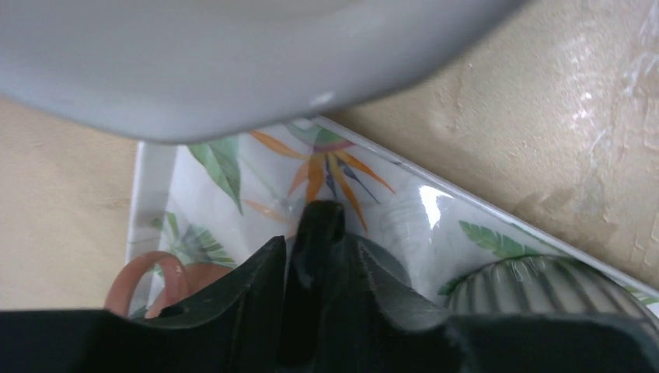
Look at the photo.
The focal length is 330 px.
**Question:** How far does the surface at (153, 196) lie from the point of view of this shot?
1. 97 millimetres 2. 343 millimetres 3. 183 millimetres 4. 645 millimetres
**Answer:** 3

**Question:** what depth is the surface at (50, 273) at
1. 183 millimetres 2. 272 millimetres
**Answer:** 2

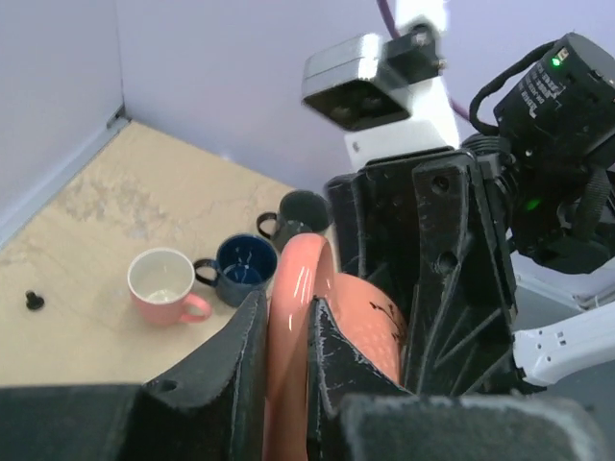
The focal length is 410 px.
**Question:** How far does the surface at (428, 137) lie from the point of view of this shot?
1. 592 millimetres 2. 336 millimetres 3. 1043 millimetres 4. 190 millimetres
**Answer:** 4

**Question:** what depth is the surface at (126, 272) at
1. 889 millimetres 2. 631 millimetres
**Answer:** 2

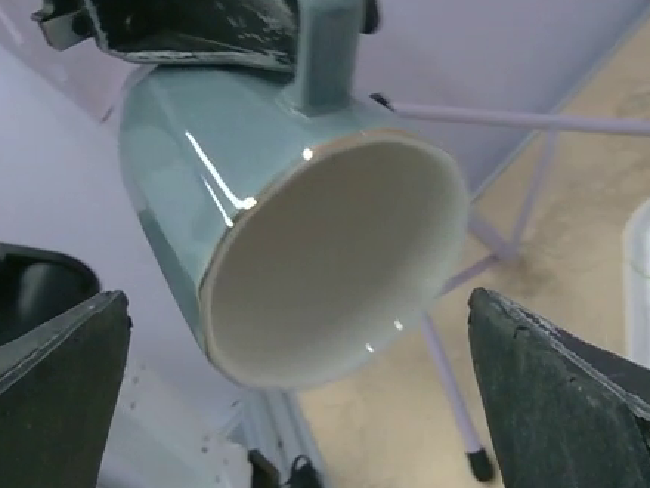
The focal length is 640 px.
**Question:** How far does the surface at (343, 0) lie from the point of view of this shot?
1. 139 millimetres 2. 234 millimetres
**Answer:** 1

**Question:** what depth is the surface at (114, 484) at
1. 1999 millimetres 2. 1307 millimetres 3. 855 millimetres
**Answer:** 3

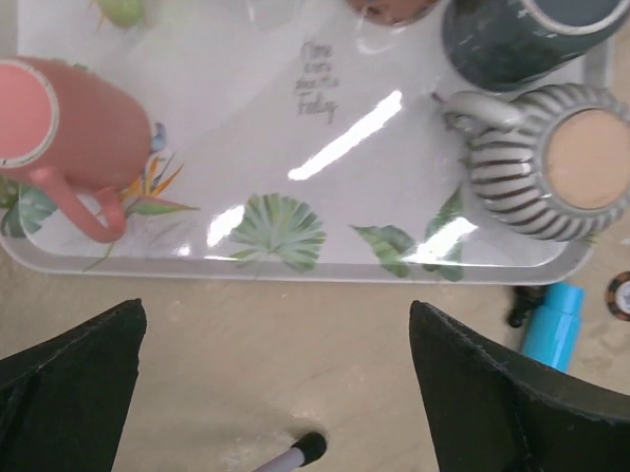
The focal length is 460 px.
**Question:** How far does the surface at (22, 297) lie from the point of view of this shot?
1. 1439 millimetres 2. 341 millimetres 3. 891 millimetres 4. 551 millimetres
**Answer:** 2

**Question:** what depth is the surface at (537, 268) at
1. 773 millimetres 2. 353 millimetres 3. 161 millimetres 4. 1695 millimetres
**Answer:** 2

